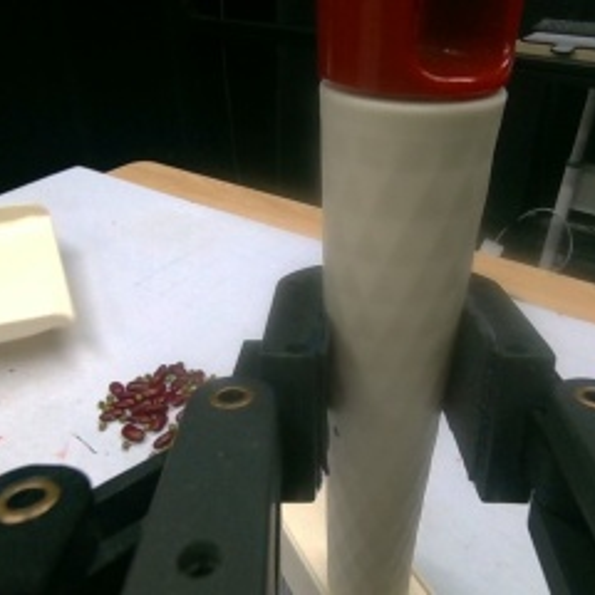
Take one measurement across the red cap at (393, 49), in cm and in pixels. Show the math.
Actual size ≈ 2.4 cm
Endpoints: (321, 49), (511, 49)
Apparent size = 511 - 321 = 190 px
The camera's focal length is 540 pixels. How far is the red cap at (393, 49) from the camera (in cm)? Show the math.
Distance from the camera = focal length × actual size / apparent size = 540 × 2.4 / 190 = 6.8 cm
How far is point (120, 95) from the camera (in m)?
1.408
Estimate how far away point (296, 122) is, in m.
1.548
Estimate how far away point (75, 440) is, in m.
0.318
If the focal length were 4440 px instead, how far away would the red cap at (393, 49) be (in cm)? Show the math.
Distance from the camera = focal length × actual size / apparent size = 4440 × 2.4 / 190 = 56.1 cm
